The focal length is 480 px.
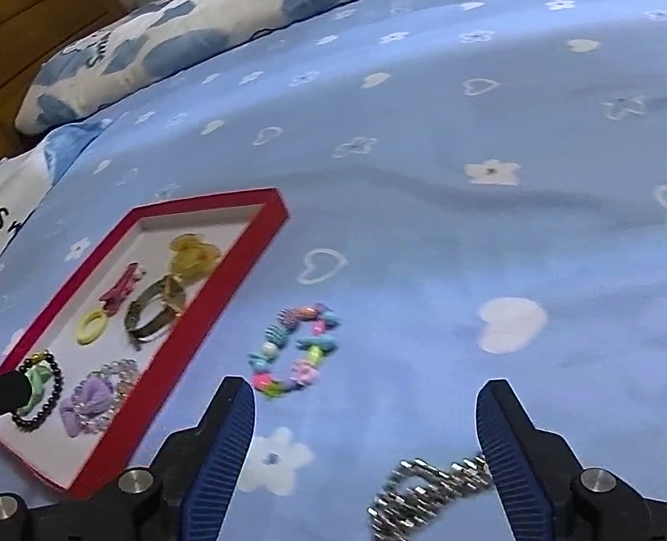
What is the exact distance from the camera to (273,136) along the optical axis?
1.764ft

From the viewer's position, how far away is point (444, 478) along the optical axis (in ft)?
0.636

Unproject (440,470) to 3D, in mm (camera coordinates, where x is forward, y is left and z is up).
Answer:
(198, -46, -89)

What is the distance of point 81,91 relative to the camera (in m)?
1.088

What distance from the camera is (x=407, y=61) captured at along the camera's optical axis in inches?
21.74

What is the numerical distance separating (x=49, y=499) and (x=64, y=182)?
709 millimetres

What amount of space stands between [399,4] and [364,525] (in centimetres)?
83.3

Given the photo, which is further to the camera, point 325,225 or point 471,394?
point 325,225

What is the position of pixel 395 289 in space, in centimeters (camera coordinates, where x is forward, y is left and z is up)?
(29.5, -3.8, -1.2)

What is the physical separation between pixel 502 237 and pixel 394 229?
80 mm

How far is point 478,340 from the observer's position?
0.241 metres

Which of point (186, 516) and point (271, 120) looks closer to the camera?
point (186, 516)

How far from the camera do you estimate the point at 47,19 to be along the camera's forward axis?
1233mm

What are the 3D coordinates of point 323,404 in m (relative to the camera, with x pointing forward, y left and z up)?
(0.251, 0.006, -0.071)

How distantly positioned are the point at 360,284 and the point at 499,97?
9.54 inches

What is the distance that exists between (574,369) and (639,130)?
222mm

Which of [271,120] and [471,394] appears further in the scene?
[271,120]

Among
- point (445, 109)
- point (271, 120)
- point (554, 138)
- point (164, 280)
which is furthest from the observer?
point (271, 120)

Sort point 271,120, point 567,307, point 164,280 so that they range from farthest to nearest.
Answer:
point 271,120
point 164,280
point 567,307

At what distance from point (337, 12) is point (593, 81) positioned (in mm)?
640

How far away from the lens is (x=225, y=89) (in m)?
0.760

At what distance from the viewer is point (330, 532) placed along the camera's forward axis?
0.635ft

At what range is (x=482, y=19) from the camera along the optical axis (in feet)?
1.900
